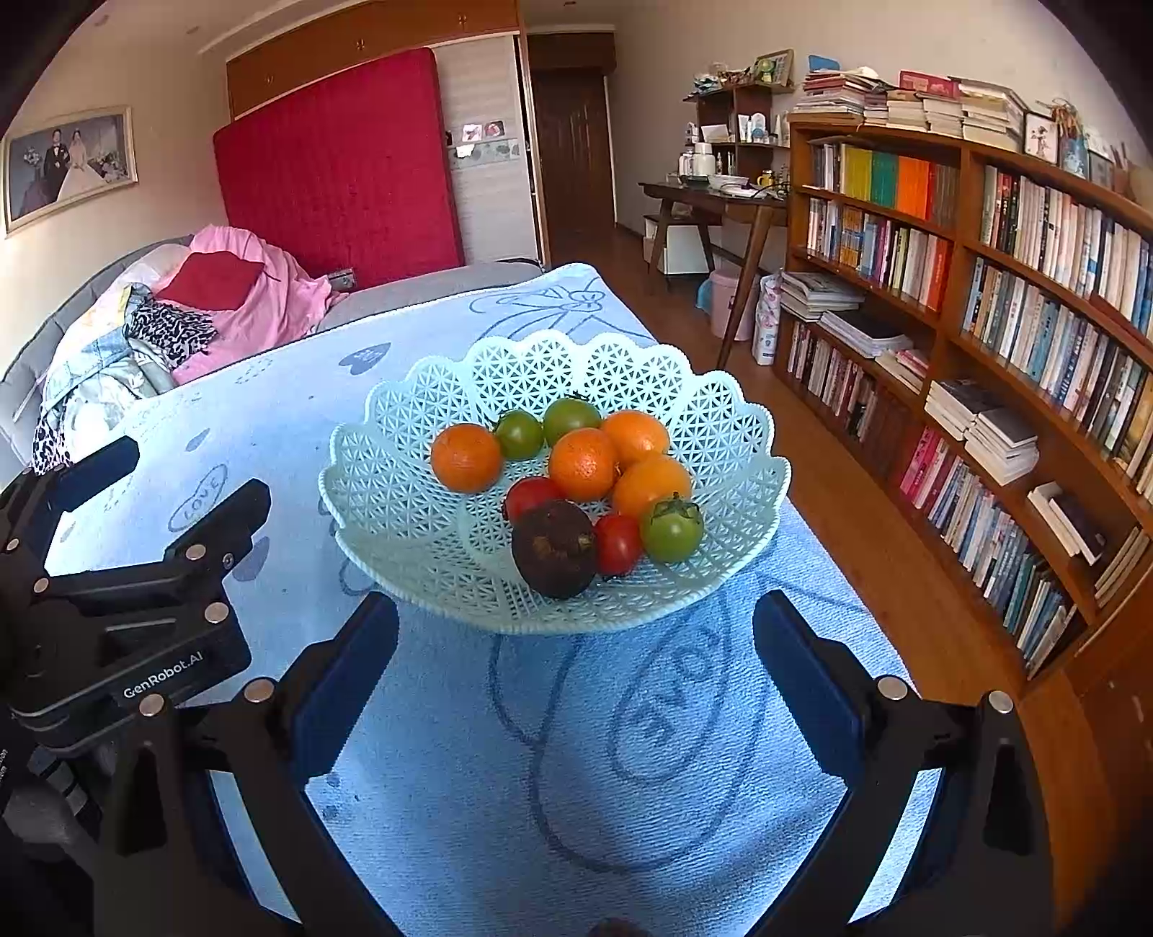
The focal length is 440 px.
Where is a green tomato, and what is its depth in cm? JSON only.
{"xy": [670, 525], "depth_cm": 17.5}
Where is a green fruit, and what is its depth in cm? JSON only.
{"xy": [518, 431], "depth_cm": 25.2}
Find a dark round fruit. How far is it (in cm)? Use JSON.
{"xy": [554, 545], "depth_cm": 17.8}
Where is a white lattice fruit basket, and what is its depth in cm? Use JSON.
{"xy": [438, 548], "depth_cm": 20.5}
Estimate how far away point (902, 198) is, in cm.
84.9
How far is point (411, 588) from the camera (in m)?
0.136
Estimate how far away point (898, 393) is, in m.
1.039
